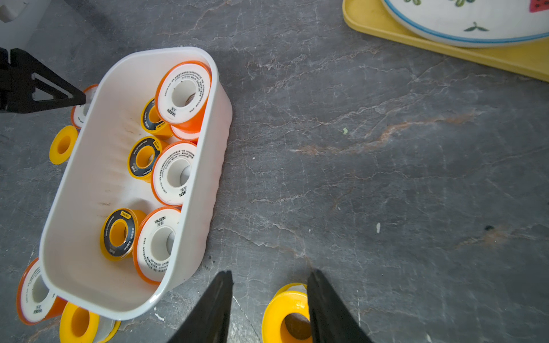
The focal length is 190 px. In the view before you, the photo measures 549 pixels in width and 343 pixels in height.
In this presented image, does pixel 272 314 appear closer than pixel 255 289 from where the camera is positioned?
Yes

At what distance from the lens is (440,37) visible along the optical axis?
182 mm

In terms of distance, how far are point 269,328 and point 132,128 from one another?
0.280 metres

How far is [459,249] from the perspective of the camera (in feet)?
0.523

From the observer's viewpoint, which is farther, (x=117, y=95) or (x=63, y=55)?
(x=63, y=55)

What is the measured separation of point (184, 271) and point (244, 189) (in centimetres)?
9.3

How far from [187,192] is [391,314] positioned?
196mm

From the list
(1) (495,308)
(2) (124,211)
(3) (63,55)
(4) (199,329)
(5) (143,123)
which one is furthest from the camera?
(3) (63,55)

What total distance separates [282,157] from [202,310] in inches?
6.56

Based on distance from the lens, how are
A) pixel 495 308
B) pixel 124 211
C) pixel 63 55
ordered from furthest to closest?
pixel 63 55
pixel 124 211
pixel 495 308

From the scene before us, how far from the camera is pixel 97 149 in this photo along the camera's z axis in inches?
9.05

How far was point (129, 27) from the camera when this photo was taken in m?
0.358

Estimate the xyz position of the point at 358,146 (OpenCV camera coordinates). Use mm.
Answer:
(94, -23, 200)

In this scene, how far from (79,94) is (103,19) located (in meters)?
0.220

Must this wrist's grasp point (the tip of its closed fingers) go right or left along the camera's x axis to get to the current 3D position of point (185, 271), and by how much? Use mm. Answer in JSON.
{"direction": "left", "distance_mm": 74}

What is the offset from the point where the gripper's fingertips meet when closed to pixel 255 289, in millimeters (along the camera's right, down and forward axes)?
(-14, 60, 97)

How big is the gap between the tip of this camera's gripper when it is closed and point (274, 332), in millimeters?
96

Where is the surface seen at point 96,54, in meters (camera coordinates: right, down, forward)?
(-0.328, -0.206, 0.365)

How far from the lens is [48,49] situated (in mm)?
416

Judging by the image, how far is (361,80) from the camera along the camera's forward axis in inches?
8.54

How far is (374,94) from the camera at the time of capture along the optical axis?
21.0 centimetres

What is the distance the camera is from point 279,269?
19.1 cm

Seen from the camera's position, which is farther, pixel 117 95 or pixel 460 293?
pixel 117 95

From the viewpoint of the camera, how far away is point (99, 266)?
0.690 ft

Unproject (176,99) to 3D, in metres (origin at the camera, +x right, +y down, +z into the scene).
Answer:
(-0.105, -0.075, 0.218)

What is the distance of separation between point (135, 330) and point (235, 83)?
30.0cm

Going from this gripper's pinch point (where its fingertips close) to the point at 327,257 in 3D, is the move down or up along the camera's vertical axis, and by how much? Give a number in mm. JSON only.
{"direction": "down", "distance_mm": 27}
